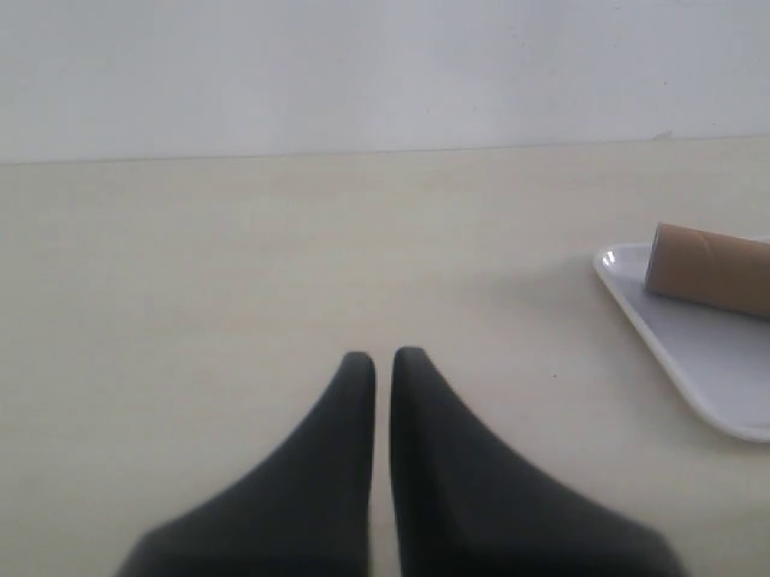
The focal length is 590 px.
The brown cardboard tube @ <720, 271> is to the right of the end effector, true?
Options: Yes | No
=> Yes
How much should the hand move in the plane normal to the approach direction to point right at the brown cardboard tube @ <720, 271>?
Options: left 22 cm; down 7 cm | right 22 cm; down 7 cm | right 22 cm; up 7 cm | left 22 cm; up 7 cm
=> right 22 cm; down 7 cm
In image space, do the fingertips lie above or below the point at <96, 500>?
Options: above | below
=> above
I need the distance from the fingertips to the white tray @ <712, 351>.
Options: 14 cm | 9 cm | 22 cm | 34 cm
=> 34 cm
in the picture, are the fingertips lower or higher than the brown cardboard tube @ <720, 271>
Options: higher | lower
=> lower
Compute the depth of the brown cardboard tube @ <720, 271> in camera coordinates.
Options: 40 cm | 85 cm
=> 40 cm
